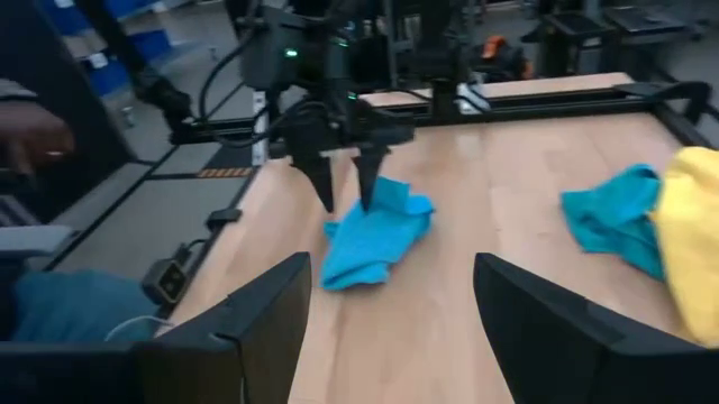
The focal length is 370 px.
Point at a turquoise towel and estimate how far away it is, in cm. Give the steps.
Location: (373, 236)
Edges: (325, 289), (409, 186)
Apparent span = sqrt((409 - 325)^2 + (289 - 186)^2) = 133 px
True span ≈ 16.9 cm
Depth = focal length * true span / apparent span = 370 * 16.9 / 133 = 47.0 cm
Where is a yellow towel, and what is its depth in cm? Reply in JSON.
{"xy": [685, 217], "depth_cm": 38.8}
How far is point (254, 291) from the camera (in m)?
0.077
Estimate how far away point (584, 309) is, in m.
0.072
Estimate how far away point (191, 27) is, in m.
3.944
